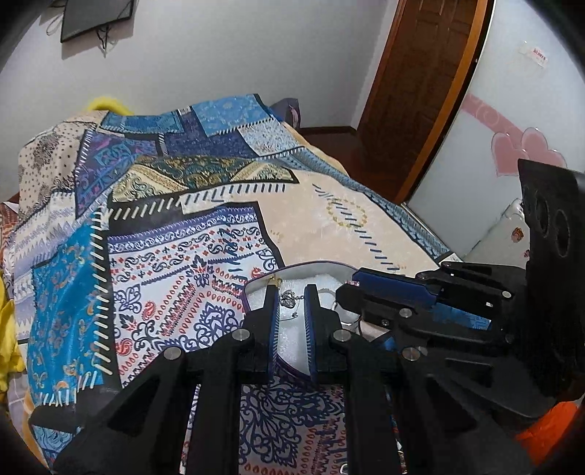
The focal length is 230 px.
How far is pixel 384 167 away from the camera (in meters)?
1.756

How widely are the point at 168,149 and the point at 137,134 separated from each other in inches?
5.10

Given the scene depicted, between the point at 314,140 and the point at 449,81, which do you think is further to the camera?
the point at 314,140

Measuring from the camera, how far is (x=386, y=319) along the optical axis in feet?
0.347

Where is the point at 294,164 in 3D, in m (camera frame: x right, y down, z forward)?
(0.003, -0.152, 0.467)

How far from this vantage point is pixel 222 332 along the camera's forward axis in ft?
0.513

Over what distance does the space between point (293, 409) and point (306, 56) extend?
68.26 inches

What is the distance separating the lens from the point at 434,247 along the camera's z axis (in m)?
0.262

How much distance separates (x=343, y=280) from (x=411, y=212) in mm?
1194

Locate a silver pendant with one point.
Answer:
(288, 299)

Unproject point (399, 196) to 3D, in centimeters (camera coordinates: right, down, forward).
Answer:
(61.6, -22.4, 118.1)

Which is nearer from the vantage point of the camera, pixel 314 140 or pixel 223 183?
pixel 223 183

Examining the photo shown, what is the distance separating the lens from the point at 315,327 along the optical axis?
8.6cm

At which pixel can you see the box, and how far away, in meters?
[256,283], 0.165 meters

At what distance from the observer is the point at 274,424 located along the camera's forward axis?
0.362 ft

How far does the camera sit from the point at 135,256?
0.172 m

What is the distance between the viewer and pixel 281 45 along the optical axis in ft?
3.443

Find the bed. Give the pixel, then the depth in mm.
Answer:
(182, 256), 184 mm

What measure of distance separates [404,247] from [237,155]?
0.394 meters

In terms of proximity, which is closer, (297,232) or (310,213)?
(297,232)
